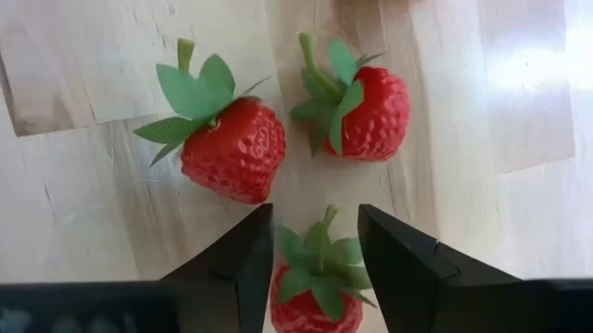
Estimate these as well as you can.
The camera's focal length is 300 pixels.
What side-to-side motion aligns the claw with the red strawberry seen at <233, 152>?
Should be 2.7 cm left.
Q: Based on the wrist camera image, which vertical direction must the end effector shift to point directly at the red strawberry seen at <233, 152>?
Up, as the camera sees it.
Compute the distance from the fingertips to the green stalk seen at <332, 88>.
4.5 cm in a straight line.
